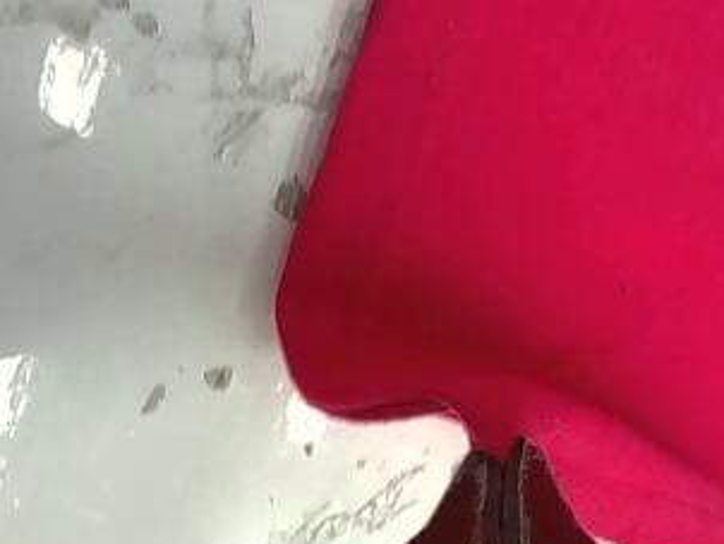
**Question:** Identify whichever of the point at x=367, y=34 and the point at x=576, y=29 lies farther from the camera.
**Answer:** point at x=576, y=29

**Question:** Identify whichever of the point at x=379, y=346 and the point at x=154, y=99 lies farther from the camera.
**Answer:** point at x=379, y=346

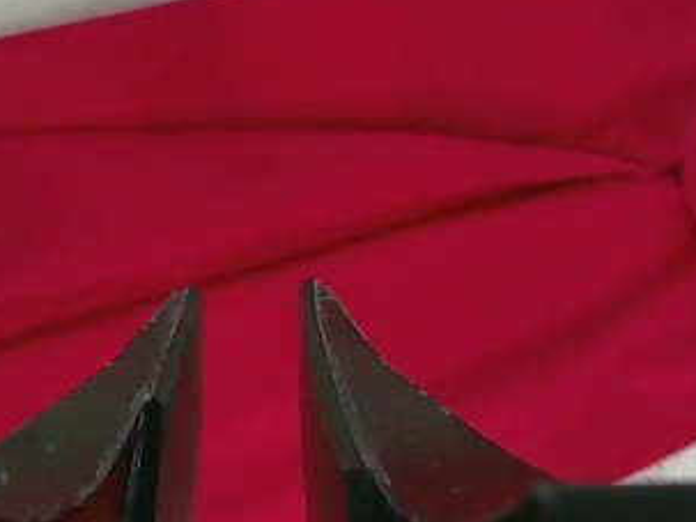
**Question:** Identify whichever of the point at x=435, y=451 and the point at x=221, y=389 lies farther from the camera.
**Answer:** point at x=221, y=389

